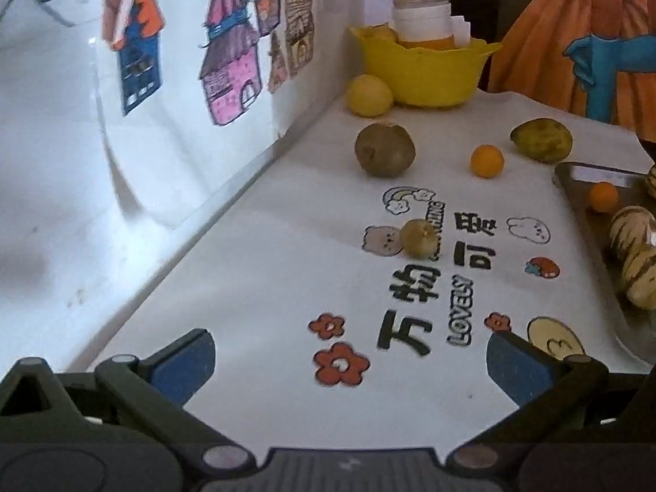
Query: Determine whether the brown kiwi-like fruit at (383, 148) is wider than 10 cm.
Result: nope
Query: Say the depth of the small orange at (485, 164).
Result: about 41.6 cm
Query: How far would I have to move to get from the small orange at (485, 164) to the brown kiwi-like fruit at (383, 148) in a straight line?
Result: about 11.1 cm
